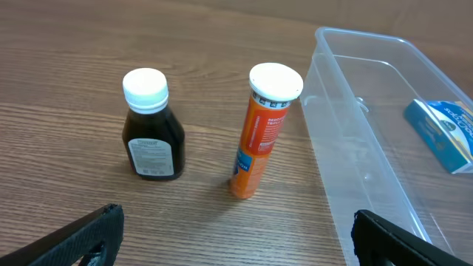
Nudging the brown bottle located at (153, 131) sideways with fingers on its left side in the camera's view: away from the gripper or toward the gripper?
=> toward the gripper
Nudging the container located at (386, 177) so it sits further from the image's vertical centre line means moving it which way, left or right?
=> right
